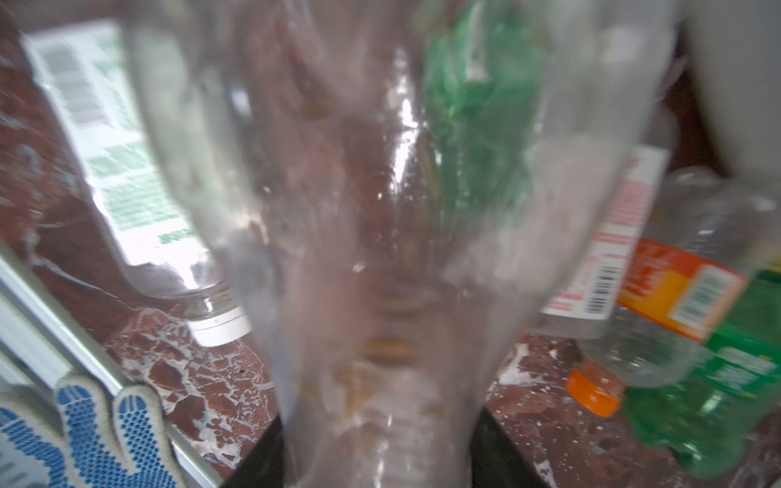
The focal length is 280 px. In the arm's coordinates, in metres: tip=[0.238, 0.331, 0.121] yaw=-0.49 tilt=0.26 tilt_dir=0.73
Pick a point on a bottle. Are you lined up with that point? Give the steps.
Bottle: pixel (698, 415)
Where the gripper would land: (364, 287)
Error right in the picture ≈ 0.217 m
Error up in the picture ≈ -0.070 m
Picture right, in the arm's axes = (cos(yaw), sin(yaw)) = (cos(-0.49), sin(-0.49)) = (0.882, -0.471)
Picture up, in the arm's axes = (-sin(yaw), cos(yaw)) = (0.471, 0.882)
Move = error right × picture right + error up × picture up = 0.217 × (0.882, -0.471) + (-0.070) × (0.471, 0.882) = (0.158, -0.164) m
New position = tip + move = (0.238, 0.331) + (0.158, -0.164) = (0.396, 0.167) m
Length of the move = √(0.158² + (-0.164)²) = 0.228 m
Lined up (within 0.02 m)? 0.228 ≥ 0.02, so no
